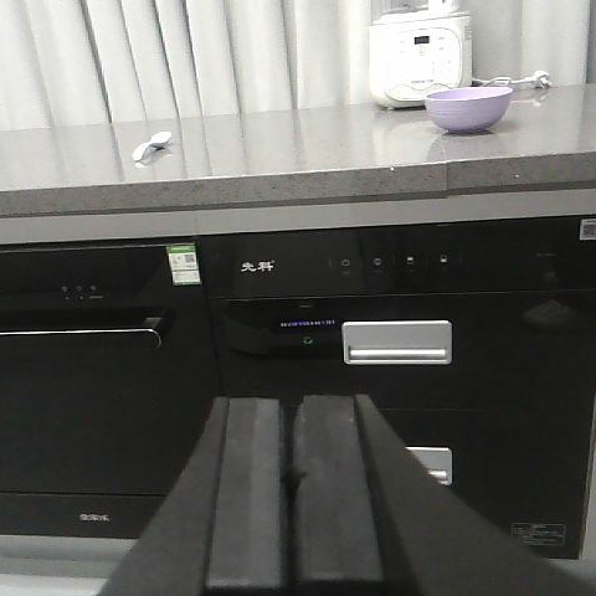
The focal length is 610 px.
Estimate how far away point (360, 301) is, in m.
0.935
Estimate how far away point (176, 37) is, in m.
1.423
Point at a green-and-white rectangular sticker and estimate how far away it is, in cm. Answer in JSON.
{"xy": [184, 266], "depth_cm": 94.9}
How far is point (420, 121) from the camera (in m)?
1.113
